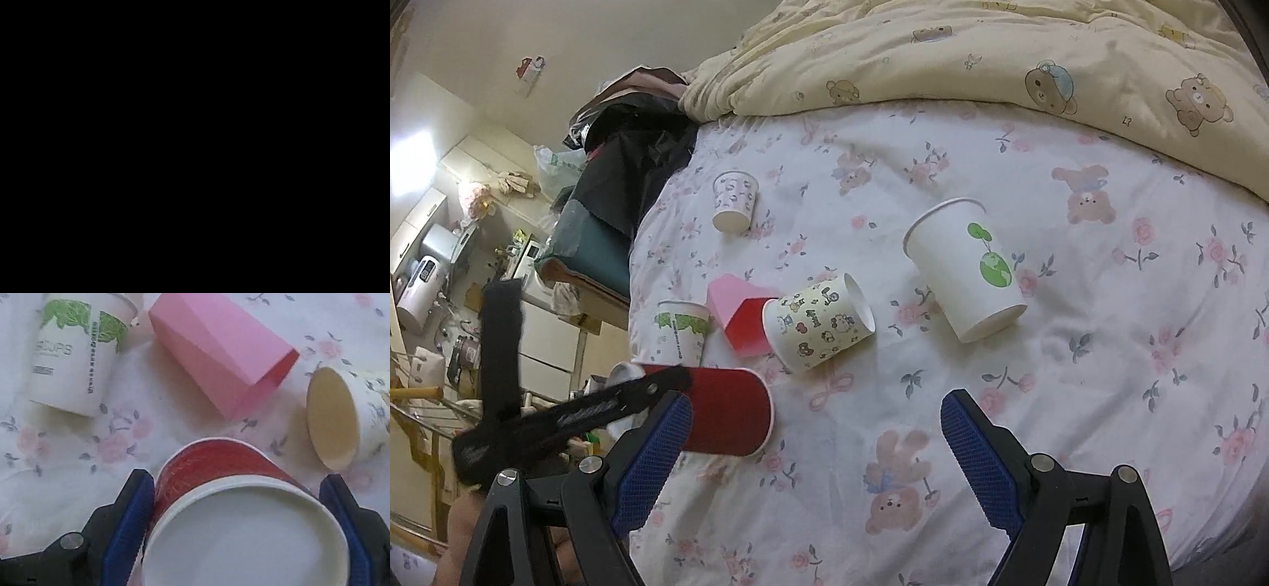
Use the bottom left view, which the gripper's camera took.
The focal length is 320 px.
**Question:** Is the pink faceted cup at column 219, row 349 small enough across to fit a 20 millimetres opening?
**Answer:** no

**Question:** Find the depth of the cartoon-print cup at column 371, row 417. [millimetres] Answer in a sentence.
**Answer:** The cartoon-print cup at column 371, row 417 is at a depth of 176 millimetres.

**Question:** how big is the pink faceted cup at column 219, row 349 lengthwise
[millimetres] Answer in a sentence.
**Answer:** Judging from the image, the pink faceted cup at column 219, row 349 is about 105 millimetres long.

